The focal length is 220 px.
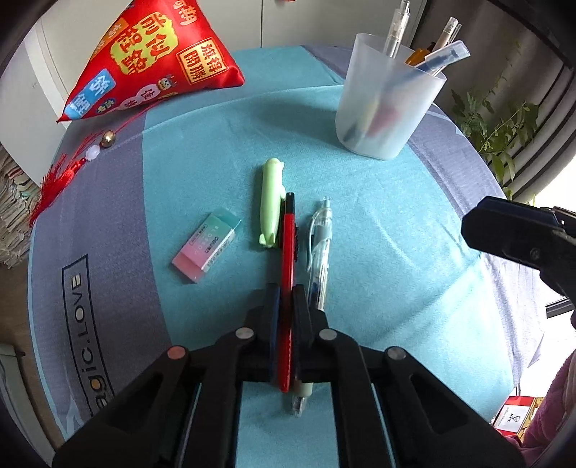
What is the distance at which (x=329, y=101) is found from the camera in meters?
0.208

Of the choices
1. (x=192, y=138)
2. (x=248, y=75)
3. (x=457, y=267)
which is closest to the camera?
(x=457, y=267)

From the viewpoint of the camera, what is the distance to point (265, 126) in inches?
7.18

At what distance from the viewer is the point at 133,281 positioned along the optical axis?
12.0 centimetres

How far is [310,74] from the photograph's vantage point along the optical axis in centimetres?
23.5

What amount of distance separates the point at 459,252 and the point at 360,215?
0.098m

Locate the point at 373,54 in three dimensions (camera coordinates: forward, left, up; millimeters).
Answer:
(98, -54, 116)

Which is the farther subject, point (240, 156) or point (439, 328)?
point (240, 156)

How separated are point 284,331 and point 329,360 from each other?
0.155 ft

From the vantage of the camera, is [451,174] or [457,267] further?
[451,174]

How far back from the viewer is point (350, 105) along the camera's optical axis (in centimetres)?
14.9

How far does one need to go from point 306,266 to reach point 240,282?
42 millimetres

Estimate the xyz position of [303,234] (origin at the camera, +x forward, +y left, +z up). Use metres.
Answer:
(0.144, -0.009, 0.000)

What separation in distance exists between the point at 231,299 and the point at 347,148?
0.504ft

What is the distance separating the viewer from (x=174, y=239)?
135 millimetres

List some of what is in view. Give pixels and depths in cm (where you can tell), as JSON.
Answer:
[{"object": "green highlighter", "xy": [271, 203], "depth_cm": 14.1}, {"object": "red utility knife", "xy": [288, 248], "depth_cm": 13.0}, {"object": "frosted pen cup", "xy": [387, 104], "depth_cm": 12.6}, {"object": "clear gel pen", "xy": [318, 248]}, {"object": "red pyramid-shaped cushion", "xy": [151, 61]}]

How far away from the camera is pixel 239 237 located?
13.9cm

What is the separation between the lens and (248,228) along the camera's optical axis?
143 mm
